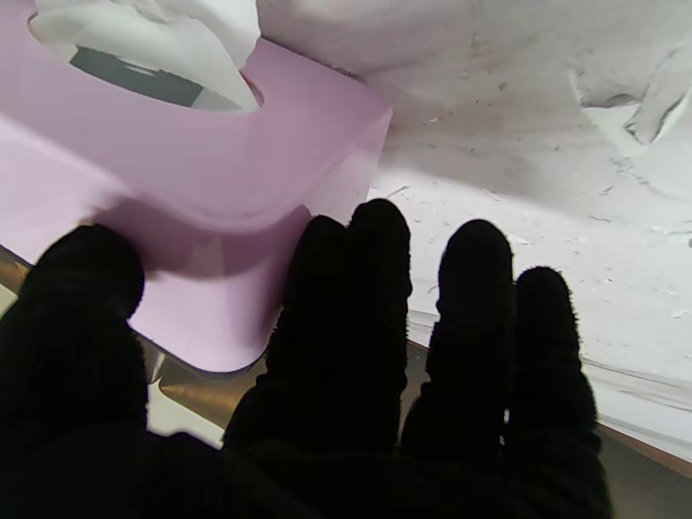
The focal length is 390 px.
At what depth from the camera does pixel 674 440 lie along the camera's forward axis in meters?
0.353

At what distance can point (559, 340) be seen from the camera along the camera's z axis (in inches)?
4.17

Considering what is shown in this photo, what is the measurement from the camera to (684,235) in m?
0.161

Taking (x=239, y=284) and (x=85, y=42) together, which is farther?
(x=85, y=42)

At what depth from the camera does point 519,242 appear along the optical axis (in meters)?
0.213

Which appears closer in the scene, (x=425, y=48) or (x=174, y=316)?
(x=174, y=316)

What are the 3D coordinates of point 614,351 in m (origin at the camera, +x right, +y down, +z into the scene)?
(0.181, 0.062, 0.267)

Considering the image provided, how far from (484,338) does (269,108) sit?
0.094 meters

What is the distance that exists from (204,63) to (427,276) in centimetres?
21.9

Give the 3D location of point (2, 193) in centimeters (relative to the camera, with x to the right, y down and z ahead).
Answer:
(-10.3, -2.0, 11.5)

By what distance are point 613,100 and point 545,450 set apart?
111 mm

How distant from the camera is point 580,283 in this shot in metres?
0.220

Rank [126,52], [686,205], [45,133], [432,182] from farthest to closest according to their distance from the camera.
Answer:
[432,182]
[686,205]
[126,52]
[45,133]

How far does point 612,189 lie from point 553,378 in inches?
3.85

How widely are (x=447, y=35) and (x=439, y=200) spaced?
91mm

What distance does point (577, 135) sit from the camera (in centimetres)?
14.5

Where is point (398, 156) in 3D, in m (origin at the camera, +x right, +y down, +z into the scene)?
(0.026, -0.052, 0.199)

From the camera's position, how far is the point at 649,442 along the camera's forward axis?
15.17 inches

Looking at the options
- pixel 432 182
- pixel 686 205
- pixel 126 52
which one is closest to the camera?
pixel 126 52

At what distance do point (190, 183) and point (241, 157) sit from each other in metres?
0.017

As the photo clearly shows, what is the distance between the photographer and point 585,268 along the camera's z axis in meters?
0.207

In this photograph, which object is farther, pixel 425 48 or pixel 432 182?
pixel 432 182

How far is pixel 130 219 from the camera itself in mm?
95
